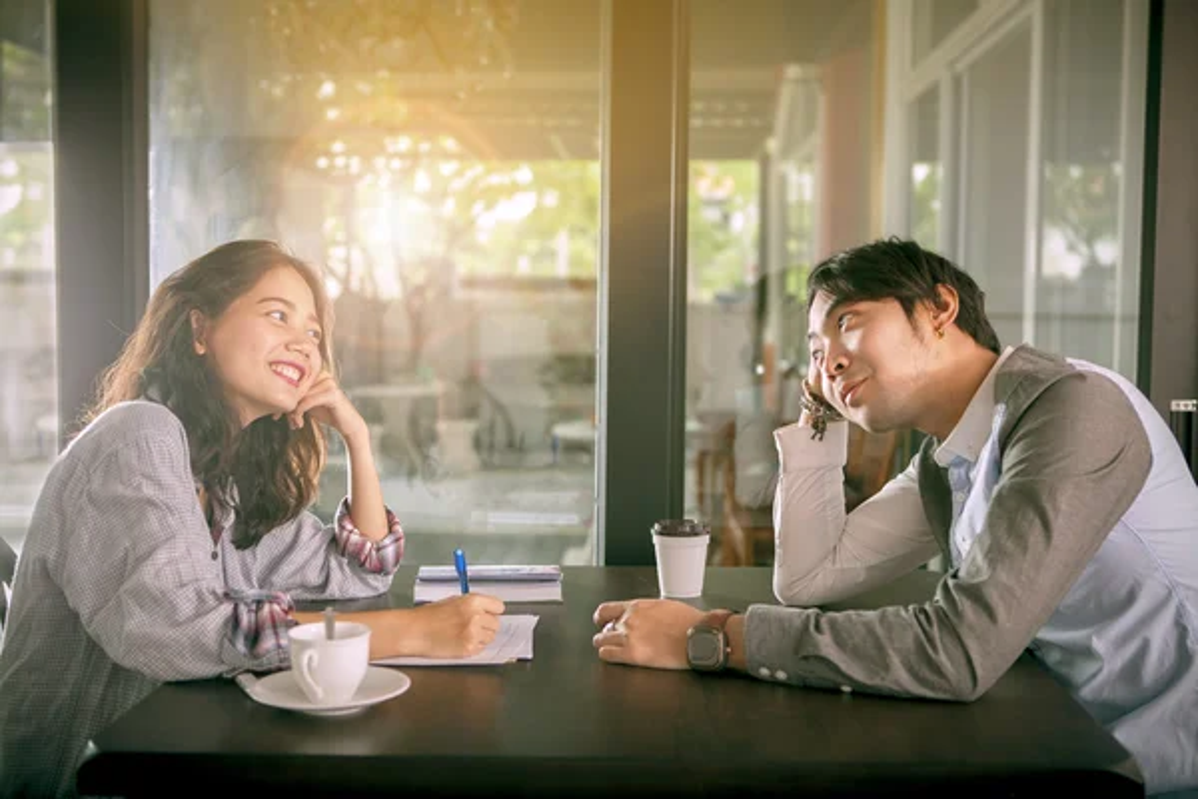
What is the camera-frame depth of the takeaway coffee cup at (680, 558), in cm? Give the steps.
Opposite edges: (680, 519), (680, 599)
Real size across the view ≈ 12.6 cm
Size in pixels = 599 - 519 = 80 px
Focal length ≈ 1220 px
Distance = focal length × real size / size in pixels = 1220 × 12.6 / 80 = 192.2 cm
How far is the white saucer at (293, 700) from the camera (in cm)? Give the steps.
Opposite edges: (244, 693), (411, 683)
Real size across the view ≈ 18.0 cm
Size in pixels = √((411 - 244)² + (693 - 683)²) = 167 px
Distance = focal length × real size / size in pixels = 1220 × 18.0 / 167 = 131.5 cm
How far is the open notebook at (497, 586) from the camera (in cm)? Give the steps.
Opposite edges: (413, 585), (562, 585)
Real size across the view ≈ 23.5 cm
Size in pixels = 562 - 413 = 149 px
Distance = focal length × real size / size in pixels = 1220 × 23.5 / 149 = 192.4 cm
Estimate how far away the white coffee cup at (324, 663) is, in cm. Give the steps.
Opposite edges: (336, 621), (336, 705)
Real size across the view ≈ 8.7 cm
Size in pixels = 705 - 621 = 84 px
Distance = focal length × real size / size in pixels = 1220 × 8.7 / 84 = 126.4 cm
